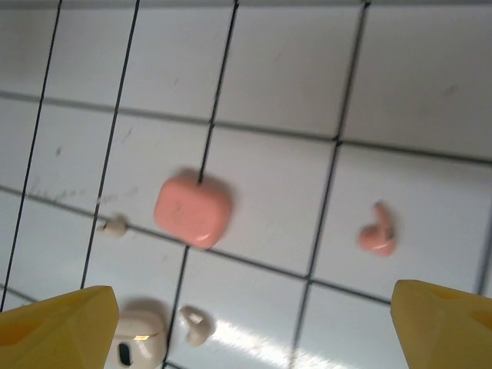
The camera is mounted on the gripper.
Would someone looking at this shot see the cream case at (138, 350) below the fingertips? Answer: yes
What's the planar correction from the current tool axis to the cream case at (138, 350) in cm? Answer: 8.5 to the left, 14.3 down
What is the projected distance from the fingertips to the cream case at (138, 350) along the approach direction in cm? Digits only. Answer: 8.3
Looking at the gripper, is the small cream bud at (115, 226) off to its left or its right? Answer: left
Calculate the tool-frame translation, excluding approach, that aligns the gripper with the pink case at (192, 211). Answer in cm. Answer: 4.2 to the left, 4.3 down
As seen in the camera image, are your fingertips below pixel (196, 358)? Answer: no
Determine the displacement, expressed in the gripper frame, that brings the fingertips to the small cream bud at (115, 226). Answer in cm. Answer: 11.6 to the left, 7.6 down, 15.3 forward
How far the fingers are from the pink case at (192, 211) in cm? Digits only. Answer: 13.9
